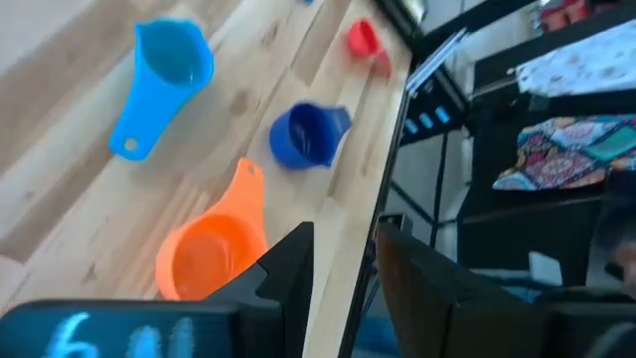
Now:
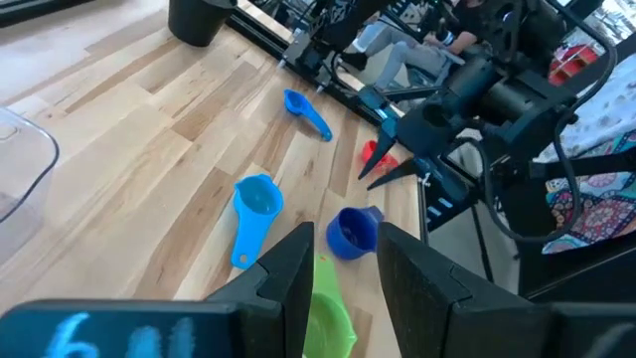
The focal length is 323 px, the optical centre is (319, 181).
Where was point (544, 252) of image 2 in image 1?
[494, 186]
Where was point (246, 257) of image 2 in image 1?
[137, 143]
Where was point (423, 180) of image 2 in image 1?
[412, 89]
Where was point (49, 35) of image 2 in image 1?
out of view
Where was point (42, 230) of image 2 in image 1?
out of view
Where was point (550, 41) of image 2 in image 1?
moved
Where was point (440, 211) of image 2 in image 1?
[418, 128]
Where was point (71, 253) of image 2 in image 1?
out of view
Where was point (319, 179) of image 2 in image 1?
[280, 53]
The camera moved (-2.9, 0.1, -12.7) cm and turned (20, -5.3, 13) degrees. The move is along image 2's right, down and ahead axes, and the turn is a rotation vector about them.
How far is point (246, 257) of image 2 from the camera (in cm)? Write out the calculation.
In image 1: (137, 143)
Lens distortion: small
Corrected for the turn = (137, 143) rotated by (-20, 5.3, -13) degrees = (177, 295)
Shift in x = 177 - 246 = -69 px
Pixels from centre = 177 - 319 = -142 px
Depth = (focal length * move right - pixels from centre * move ahead) / shift = (323 * (-2.9) - (-142) * (-12.7)) / (-69) = (-936.7 - 1803.4) / (-69) = -2740.1 / (-69) = 39.7 cm
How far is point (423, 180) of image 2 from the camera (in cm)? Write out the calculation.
In image 1: (412, 89)
Lens distortion: small
Corrected for the turn = (412, 89) rotated by (-20, 5.3, -13) degrees = (430, 181)
Shift in x = 430 - 423 = 7 px, too small to triangulate
Depth: about 78.9 cm
